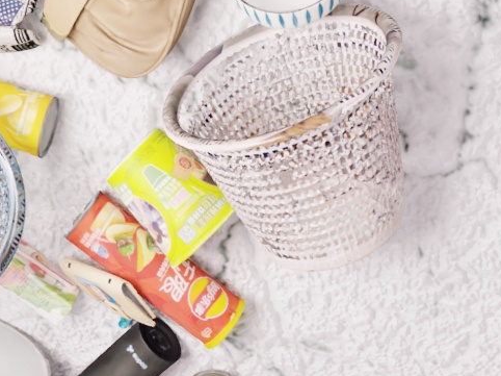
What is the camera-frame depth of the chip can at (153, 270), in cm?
109.4
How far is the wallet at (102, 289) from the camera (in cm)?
111.1
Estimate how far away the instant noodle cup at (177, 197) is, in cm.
102.7
